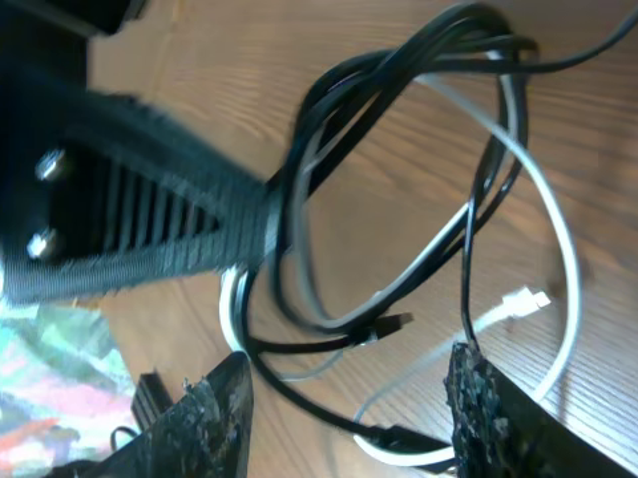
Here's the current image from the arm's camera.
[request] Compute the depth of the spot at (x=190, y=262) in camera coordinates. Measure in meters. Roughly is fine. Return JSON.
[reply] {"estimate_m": 0.11}
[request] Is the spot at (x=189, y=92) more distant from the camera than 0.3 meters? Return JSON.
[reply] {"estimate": true}
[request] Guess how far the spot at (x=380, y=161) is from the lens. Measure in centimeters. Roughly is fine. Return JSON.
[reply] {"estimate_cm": 37}
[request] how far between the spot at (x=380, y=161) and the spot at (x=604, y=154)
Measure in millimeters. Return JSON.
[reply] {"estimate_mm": 174}
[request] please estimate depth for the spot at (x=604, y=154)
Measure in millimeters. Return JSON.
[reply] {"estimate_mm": 237}
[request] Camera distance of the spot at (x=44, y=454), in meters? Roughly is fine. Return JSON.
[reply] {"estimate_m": 1.02}
